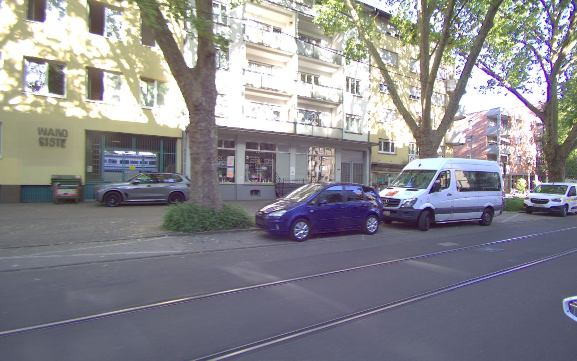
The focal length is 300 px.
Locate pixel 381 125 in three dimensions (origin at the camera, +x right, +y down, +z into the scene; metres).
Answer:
(8.50, -5.10, 27.73)

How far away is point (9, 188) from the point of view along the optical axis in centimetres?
1506

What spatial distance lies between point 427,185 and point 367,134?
16953 mm

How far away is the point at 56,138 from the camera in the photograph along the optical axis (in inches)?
642

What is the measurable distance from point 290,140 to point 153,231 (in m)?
15.6

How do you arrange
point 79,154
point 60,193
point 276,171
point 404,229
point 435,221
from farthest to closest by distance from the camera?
point 276,171 > point 79,154 > point 60,193 > point 435,221 > point 404,229

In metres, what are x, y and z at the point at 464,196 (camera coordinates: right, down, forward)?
(6.70, 0.52, 11.40)

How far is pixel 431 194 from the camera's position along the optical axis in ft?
34.6

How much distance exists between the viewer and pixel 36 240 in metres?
7.07

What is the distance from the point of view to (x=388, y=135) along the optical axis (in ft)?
92.6

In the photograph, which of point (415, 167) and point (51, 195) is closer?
point (415, 167)

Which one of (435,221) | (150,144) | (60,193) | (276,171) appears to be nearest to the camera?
(435,221)

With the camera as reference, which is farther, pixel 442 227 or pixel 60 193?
pixel 60 193

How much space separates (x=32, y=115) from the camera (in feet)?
50.8

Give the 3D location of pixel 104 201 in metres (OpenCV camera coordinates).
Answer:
(-9.13, 0.87, 14.51)

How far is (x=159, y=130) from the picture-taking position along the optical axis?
60.2 ft

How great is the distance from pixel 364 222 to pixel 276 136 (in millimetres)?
14124

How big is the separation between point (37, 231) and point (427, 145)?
15942 millimetres

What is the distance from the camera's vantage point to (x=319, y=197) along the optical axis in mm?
8330

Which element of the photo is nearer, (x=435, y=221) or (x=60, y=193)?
(x=435, y=221)

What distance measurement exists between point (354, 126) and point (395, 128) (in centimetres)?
483

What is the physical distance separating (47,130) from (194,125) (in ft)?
41.0

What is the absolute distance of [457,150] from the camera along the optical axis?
53.6m
